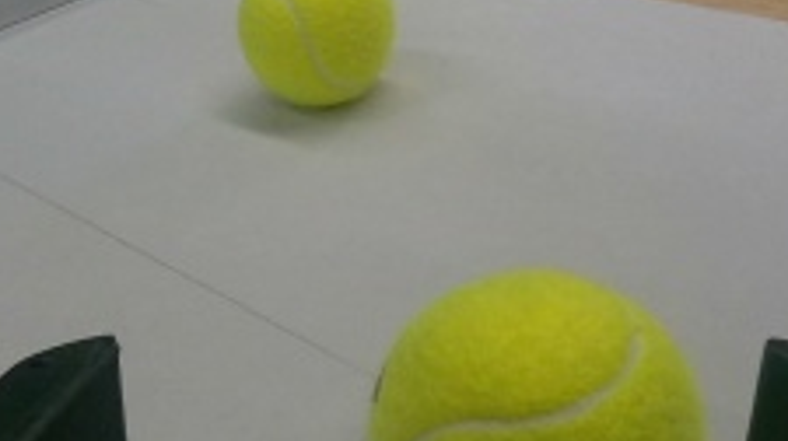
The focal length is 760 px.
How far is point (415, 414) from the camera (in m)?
0.139
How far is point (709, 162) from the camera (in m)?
0.285
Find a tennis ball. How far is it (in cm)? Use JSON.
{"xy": [537, 421], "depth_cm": 12.8}
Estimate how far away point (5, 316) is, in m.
0.254
